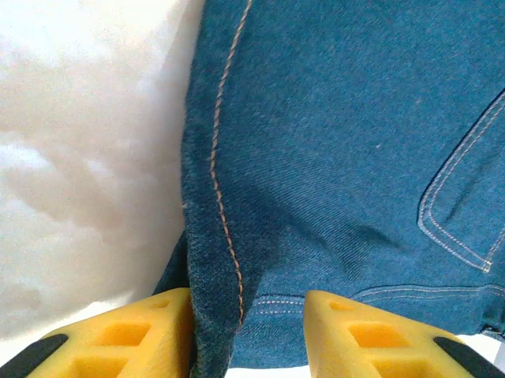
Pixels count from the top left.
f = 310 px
Where does the cloth @ 344,137 lie vertically with respect to the gripper's line of approach, according to the wrist camera? No need to be exact. Answer in a sentence.
Answer:
To line the gripper up with the cloth @ 344,137 in its own frame, it must move 3 cm up.
my fingertips and the stitched pocket @ 461,208, less than 40 cm apart? Yes or no?
Answer:
yes
